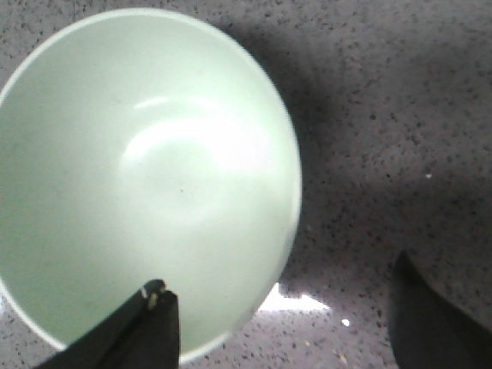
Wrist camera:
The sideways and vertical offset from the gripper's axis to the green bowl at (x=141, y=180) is 68 millimetres to the left and 1 millimetre up.
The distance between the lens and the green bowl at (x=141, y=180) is 214 millimetres.
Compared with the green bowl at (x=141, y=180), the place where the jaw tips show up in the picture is lower.
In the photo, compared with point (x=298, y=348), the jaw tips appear higher.
